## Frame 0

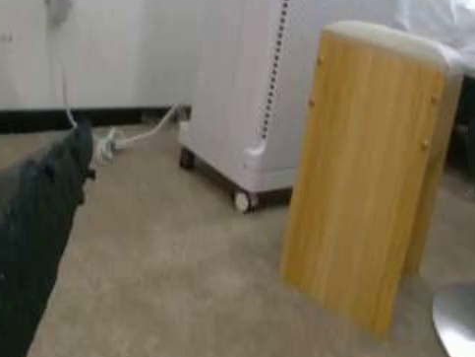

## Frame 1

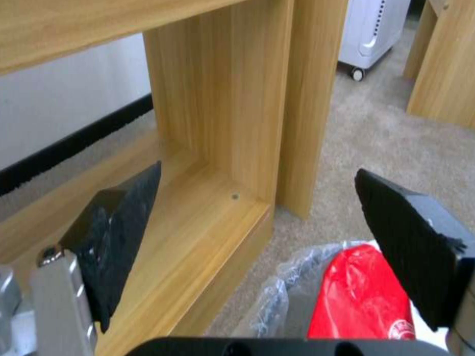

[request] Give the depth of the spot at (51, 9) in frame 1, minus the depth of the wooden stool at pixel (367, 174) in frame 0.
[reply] -73.2cm.
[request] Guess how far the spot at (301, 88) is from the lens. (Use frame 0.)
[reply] Around 124.2cm.
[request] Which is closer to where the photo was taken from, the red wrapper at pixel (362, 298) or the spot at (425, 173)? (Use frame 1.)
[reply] The red wrapper at pixel (362, 298).
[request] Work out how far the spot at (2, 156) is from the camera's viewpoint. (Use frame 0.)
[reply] Around 122.8cm.
